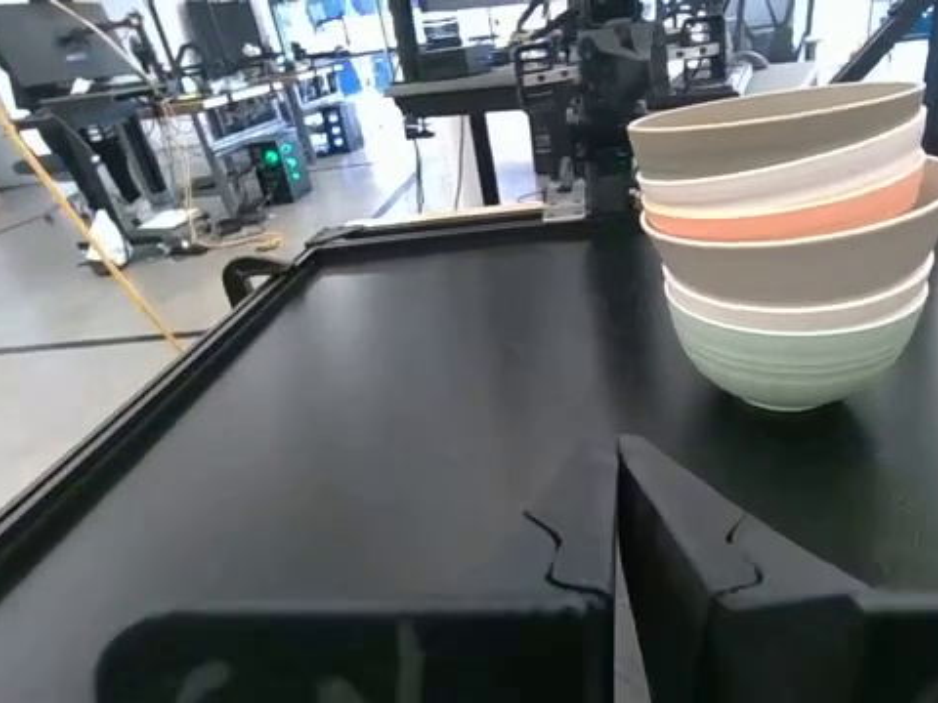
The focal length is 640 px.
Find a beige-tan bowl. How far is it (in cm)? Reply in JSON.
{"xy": [827, 270], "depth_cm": 29.5}
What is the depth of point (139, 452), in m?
0.445
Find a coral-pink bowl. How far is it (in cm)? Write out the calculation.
Location: (884, 198)
Endpoints: (656, 228), (917, 191)
Apparent size = √((917 - 656)² + (228 - 191)²) = 264 px
Real size ≈ 12.6 cm
Distance from the camera = focal length × real size / apparent size = 640 × 12.6 / 264 = 30.5 cm
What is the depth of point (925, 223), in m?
0.288
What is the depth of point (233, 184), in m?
4.214
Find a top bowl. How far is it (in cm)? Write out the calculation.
Location: (718, 137)
Endpoints: (635, 151), (918, 104)
Apparent size = √((918 - 635)² + (151 - 104)²) = 287 px
Real size ≈ 13.1 cm
Distance from the camera = focal length × real size / apparent size = 640 × 13.1 / 287 = 29.2 cm
